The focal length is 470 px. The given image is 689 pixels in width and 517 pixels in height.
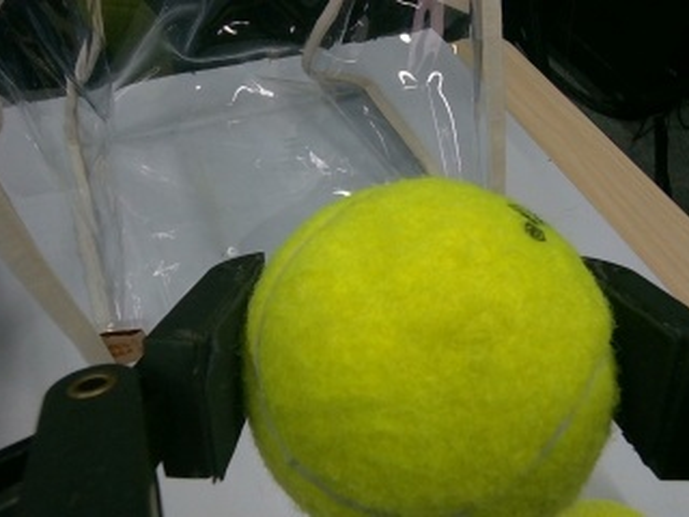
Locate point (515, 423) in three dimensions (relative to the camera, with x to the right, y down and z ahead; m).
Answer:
(0.024, 0.023, 0.063)

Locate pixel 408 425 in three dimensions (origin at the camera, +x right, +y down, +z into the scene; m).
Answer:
(0.009, 0.023, 0.063)

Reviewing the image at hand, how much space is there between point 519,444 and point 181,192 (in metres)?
0.323

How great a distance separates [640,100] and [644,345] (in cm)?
161.3

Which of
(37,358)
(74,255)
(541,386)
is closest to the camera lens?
(541,386)

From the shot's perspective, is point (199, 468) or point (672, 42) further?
point (672, 42)

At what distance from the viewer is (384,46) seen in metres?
0.451

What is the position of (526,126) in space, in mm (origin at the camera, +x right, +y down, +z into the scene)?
(174, -127, 435)

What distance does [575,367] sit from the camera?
6.6 cm

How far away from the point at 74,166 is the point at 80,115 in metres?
0.041

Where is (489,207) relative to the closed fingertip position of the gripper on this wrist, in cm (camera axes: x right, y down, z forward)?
(0.8, -1.5, -3.4)

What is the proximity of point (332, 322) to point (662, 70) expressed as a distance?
1.651m

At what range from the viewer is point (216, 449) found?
7.2cm

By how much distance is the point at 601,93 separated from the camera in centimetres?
144.7

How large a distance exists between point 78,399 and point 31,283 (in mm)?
137

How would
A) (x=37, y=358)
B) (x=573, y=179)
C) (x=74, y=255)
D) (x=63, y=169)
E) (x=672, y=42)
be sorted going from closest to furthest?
1. (x=37, y=358)
2. (x=74, y=255)
3. (x=63, y=169)
4. (x=573, y=179)
5. (x=672, y=42)

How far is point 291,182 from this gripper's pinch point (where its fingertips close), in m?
0.258

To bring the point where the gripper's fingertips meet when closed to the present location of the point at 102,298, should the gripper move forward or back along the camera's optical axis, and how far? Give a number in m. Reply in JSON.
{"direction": "forward", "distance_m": 0.183}

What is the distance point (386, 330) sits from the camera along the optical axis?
0.215 feet

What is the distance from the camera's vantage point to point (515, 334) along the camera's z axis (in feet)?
0.212

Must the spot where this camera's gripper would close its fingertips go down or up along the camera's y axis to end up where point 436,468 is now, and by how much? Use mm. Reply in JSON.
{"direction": "down", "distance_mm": 22}

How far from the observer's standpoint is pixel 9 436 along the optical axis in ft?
0.819

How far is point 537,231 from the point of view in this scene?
7.7 cm

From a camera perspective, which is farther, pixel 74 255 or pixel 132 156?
pixel 132 156

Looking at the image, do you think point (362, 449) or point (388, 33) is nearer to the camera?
point (362, 449)

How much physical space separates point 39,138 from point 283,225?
19.5 centimetres

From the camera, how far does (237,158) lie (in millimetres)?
366
